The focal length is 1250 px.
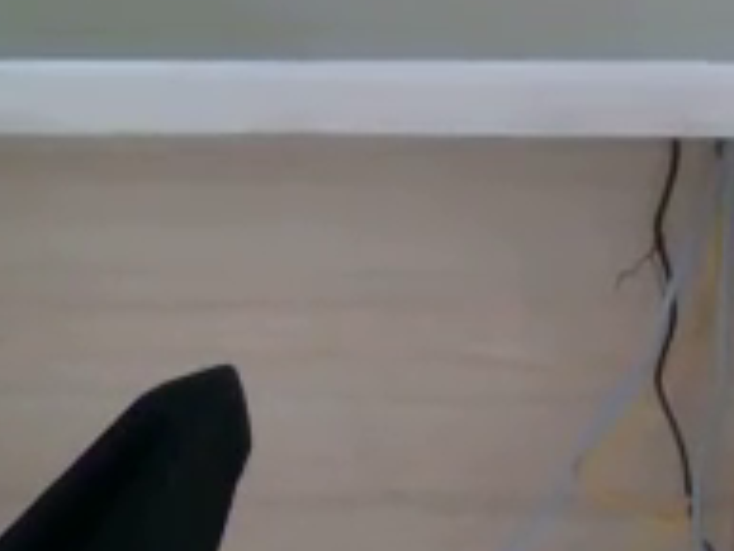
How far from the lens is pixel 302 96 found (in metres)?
0.28

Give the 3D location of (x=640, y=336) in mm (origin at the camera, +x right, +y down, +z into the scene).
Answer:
(189, 41, 858)

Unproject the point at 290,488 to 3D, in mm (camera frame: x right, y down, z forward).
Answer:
(-58, 169, 1013)

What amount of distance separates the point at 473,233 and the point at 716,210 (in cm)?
16.0

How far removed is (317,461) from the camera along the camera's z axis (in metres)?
0.99

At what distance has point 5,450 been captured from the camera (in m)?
1.04

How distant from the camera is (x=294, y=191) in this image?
84.8 cm

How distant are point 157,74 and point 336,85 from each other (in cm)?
3.7

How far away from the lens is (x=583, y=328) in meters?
0.86

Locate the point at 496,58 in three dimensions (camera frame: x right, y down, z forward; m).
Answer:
(0.028, -0.044, 0.268)

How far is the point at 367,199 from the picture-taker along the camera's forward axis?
0.84 metres

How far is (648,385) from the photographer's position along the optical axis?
0.88 m

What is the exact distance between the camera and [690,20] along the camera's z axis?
0.28 metres

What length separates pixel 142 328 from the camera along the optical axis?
0.94m
